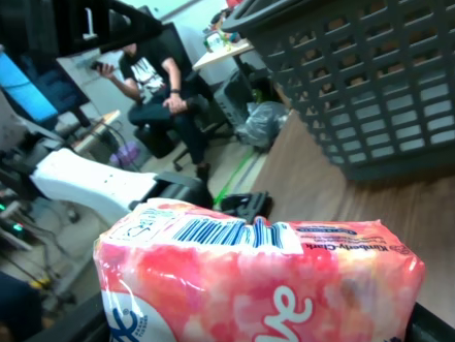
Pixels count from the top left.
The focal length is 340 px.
<question>which way in the cam pic up or down so the jaws face the basket at column 426, row 69
Reply in plain English.</question>
<answer>Nudge it up.</answer>
<question>Give the along-axis distance from the fingertip plane to the basket at column 426, row 69. Use inches. Reply in plain English.</question>
<answer>11.3 inches ahead.</answer>
<question>Which way must you shift to be aligned with the basket at column 426, row 69: left or right? Reply in plain English.</question>
<answer>It's right for the basket at column 426, row 69.</answer>
